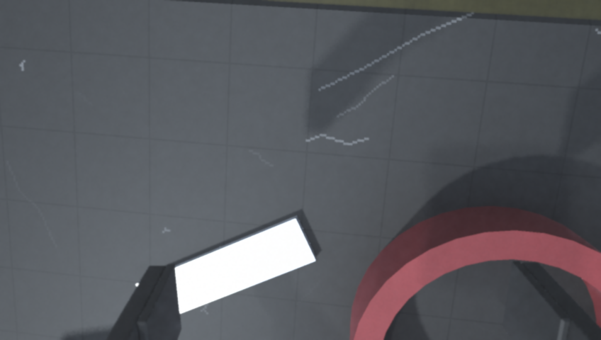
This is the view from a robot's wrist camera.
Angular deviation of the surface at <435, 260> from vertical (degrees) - 90 deg
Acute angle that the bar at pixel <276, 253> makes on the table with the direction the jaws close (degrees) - 24 deg
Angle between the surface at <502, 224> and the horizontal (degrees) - 90 deg
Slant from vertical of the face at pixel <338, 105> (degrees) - 90 deg
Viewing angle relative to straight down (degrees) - 14 deg
